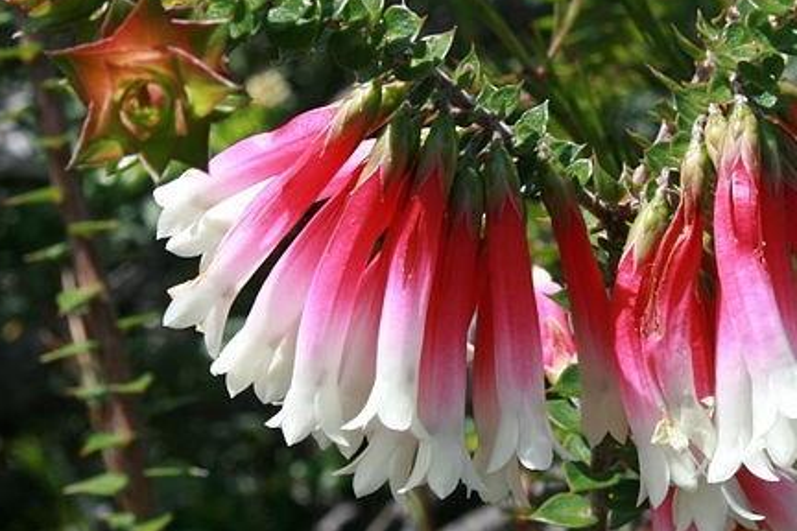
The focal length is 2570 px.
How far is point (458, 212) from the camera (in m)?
0.182
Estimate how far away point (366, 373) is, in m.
0.183
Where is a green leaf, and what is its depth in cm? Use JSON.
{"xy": [565, 511], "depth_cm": 20.5}
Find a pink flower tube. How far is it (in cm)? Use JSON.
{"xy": [451, 345], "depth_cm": 18.4}
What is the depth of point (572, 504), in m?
0.206
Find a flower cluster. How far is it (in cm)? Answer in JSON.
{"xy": [377, 294], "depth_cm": 18.4}
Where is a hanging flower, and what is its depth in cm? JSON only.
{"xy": [508, 336], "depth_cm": 18.2}
